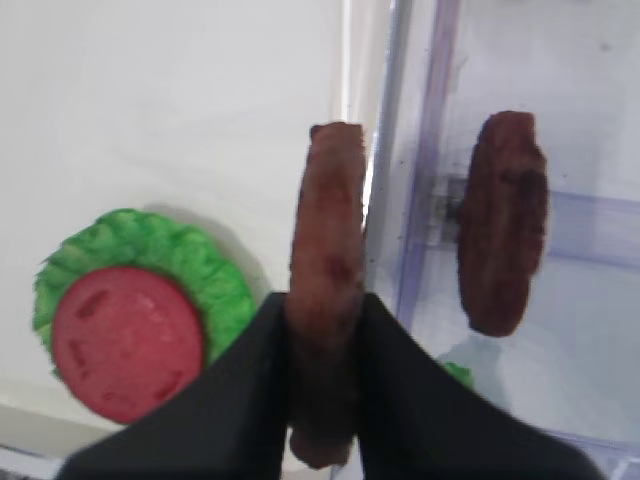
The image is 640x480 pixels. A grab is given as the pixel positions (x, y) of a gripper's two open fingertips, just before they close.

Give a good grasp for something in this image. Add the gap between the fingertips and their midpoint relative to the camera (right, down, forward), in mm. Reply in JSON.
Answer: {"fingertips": [[446, 218], [553, 230]], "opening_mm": 39, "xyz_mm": [67, 0, 187]}

